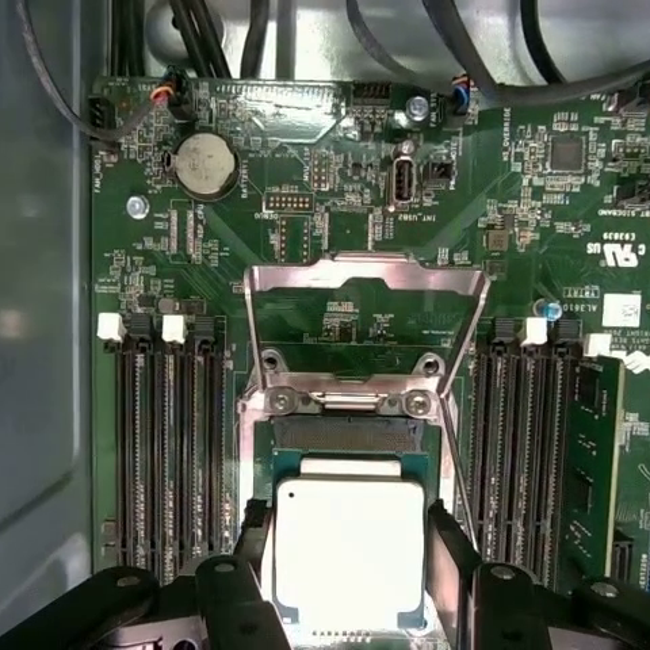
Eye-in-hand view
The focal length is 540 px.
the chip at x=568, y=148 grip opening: 1 centimeter
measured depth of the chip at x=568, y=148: 18 centimeters
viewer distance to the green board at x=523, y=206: 18 centimeters
